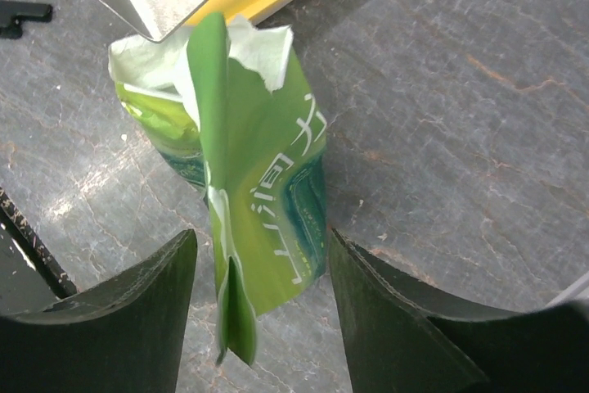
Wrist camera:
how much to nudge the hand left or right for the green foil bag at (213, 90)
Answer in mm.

left 15

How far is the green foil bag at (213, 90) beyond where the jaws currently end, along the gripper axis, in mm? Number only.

21

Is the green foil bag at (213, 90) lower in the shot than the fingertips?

no

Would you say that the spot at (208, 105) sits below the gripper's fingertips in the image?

no

